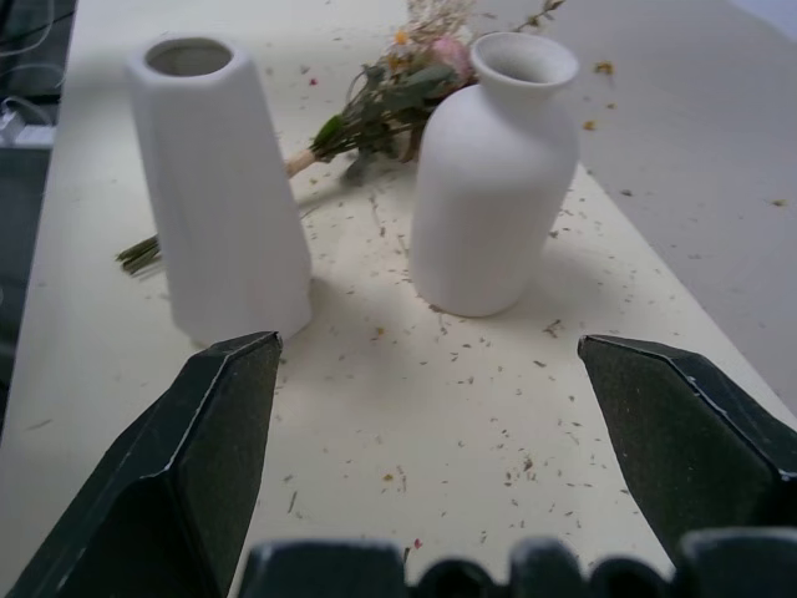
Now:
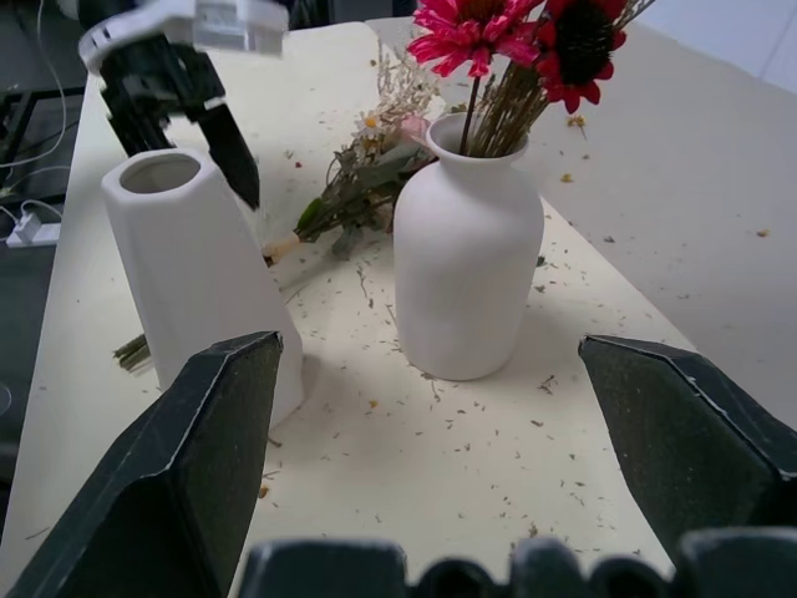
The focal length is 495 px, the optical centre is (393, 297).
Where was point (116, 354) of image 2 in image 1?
[119, 257]
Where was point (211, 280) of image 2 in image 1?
[234, 183]
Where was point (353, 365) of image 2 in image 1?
[361, 291]
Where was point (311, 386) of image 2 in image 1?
[318, 308]
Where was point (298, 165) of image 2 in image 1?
[313, 82]
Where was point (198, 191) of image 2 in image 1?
[230, 81]
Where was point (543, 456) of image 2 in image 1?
[543, 396]
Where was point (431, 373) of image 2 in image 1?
[439, 306]
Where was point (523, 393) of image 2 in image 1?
[529, 334]
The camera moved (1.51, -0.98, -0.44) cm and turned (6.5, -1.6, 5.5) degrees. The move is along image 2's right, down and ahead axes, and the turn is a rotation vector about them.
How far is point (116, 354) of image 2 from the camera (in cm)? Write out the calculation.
Same point in image 1: (119, 257)
Lens distortion: small
Without the rotation = (119, 257) rotated by (-6.5, 1.6, -5.5) degrees = (137, 339)
Disparity in x = 137 - 116 = 21 px
Pixels from centre = 137 - 393 = -256 px
Depth = (focal length * move right - pixels from centre * move ahead) / disparity = (495 * 1.51 - (-256) * (-0.44)) / 21 = (747.45 - 112.64) / 21 = 634.81 / 21 = 30.2 cm
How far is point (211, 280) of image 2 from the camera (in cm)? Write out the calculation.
Same point in image 1: (234, 183)
Lens distortion: small
Without the rotation = (234, 183) rotated by (-6.5, 1.6, -5.5) degrees = (244, 256)
Disparity in x = 244 - 211 = 33 px
Pixels from centre = 244 - 393 = -149 px
Depth = (focal length * move right - pixels from centre * move ahead) / disparity = (495 * 1.51 - (-149) * (-0.44)) / 33 = (747.45 - 65.56) / 33 = 681.89 / 33 = 20.7 cm
